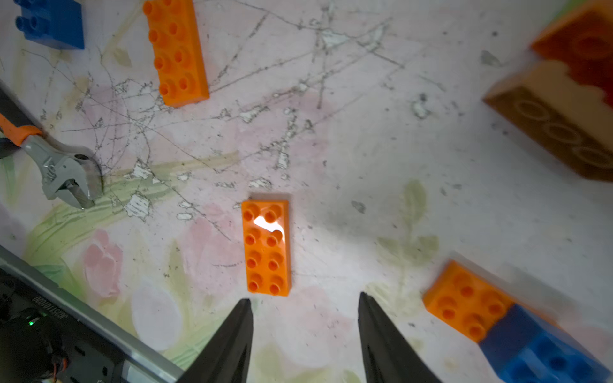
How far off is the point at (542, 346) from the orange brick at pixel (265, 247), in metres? About 0.149 metres apart.
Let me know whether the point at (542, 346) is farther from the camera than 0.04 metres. yes
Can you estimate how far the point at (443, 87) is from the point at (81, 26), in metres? roughly 0.269 metres
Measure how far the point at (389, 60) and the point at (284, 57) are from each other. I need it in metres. Somewhere around 0.064 metres.
